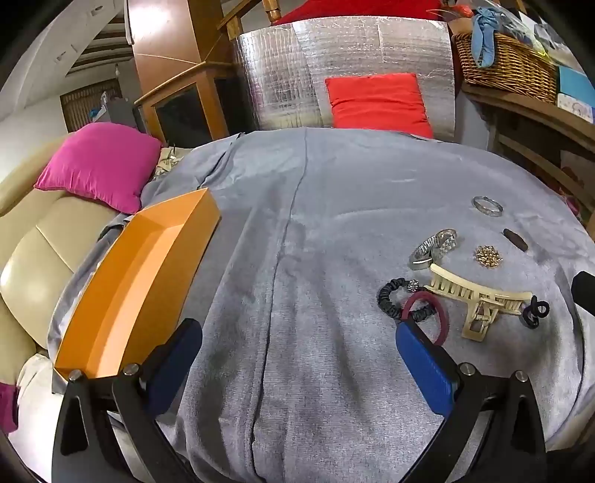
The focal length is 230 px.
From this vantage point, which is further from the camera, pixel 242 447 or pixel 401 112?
pixel 401 112

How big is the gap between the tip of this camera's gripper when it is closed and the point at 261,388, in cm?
10.3

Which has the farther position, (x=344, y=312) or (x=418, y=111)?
(x=418, y=111)

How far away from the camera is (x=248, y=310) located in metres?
0.236

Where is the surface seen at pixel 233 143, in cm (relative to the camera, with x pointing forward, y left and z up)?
(63.9, 20.1, 34.8)

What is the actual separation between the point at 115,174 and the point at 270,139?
466mm

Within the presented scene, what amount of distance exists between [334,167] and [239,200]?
0.779ft

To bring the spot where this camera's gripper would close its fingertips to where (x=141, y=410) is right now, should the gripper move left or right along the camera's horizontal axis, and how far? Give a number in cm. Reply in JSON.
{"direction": "left", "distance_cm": 4.4}

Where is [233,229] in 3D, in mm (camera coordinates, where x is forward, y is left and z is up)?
(365, 105, 41)

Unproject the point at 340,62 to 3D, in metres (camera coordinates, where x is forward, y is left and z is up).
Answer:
(0.707, -0.185, 0.820)

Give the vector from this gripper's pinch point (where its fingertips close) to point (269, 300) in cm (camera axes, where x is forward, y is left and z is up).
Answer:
(11.3, 3.0, -1.5)

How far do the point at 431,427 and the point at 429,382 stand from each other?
117mm

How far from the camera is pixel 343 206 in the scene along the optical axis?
1.204 ft

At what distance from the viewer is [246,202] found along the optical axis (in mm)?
435

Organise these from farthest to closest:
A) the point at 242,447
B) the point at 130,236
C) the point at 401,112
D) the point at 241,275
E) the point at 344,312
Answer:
the point at 401,112 → the point at 130,236 → the point at 241,275 → the point at 344,312 → the point at 242,447

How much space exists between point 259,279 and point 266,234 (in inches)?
3.58

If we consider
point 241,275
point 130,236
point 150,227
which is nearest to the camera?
point 241,275

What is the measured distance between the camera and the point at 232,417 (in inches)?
6.18

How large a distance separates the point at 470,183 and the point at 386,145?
31.4 centimetres

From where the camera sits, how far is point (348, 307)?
0.726 ft

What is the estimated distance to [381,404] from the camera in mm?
147

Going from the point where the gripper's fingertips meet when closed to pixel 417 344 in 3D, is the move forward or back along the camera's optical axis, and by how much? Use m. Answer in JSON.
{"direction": "back", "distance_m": 0.049}

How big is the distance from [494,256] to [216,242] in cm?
39.9

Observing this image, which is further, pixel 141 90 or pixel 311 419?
pixel 141 90

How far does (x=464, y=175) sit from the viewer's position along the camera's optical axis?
0.381 meters

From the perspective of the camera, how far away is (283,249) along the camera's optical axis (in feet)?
1.018

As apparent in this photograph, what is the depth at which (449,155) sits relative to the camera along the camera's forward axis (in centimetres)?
46.6
